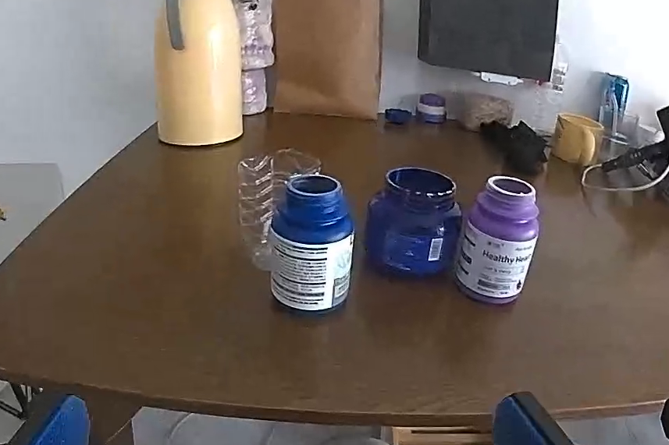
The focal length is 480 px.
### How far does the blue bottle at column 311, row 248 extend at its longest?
0.104 meters

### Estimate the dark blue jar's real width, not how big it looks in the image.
0.081 meters

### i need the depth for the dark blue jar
0.383 meters

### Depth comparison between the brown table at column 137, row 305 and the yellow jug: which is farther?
the yellow jug

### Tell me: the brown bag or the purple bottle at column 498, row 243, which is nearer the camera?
the purple bottle

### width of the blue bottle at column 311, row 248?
0.063 meters

